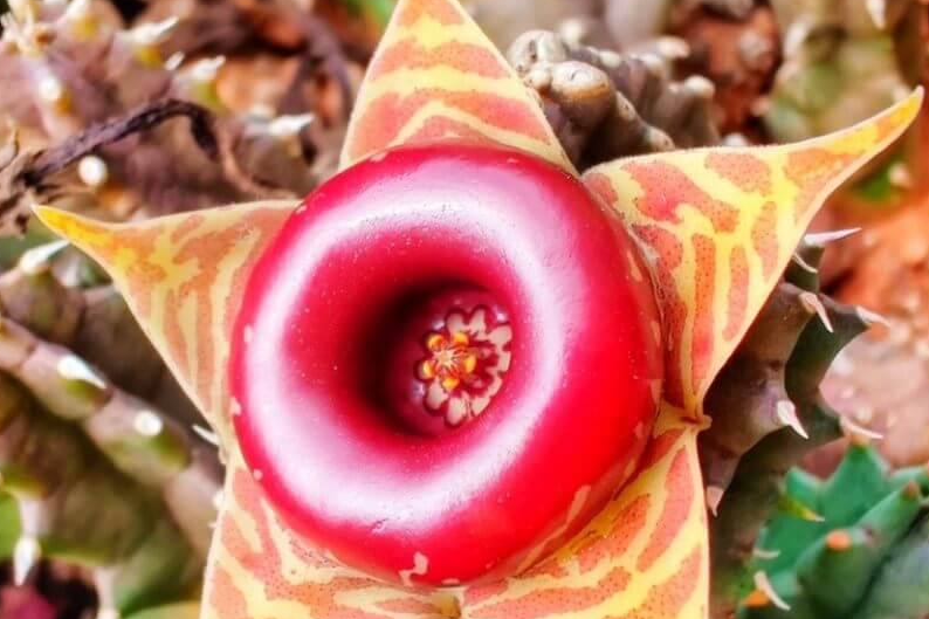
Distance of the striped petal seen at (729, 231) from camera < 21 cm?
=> yes
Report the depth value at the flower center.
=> The flower center sits about 11.3 cm away.
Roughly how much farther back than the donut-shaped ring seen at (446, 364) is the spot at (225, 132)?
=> Approximately 3.3 cm.
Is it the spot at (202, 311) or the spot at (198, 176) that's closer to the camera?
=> I'd say the spot at (202, 311).
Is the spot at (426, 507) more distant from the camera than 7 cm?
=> yes
